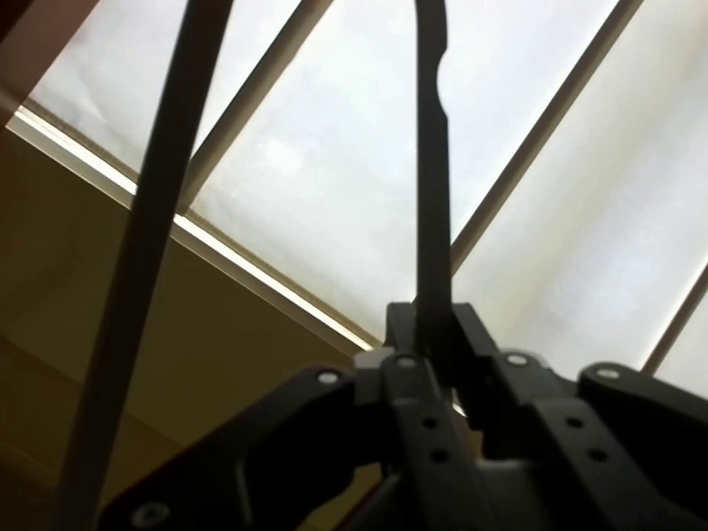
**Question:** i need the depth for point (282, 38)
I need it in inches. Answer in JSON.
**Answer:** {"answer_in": 18.2}

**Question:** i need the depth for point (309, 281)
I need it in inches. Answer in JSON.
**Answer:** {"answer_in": 19.2}

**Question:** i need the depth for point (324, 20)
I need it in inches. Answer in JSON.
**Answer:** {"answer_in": 18.6}

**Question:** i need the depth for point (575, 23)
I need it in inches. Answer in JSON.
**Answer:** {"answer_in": 20.6}

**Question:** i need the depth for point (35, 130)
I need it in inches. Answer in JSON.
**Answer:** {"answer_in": 16.9}

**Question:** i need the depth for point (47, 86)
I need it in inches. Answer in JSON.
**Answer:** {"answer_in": 16.9}

